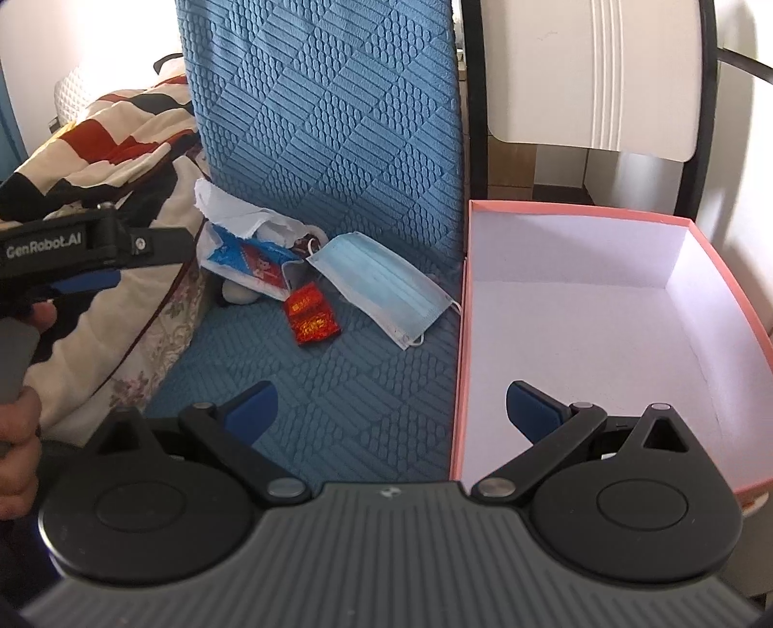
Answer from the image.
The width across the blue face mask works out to 3.4 inches.
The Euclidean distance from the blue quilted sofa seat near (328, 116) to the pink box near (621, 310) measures 17.4 inches.
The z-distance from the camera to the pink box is 15.5 inches.
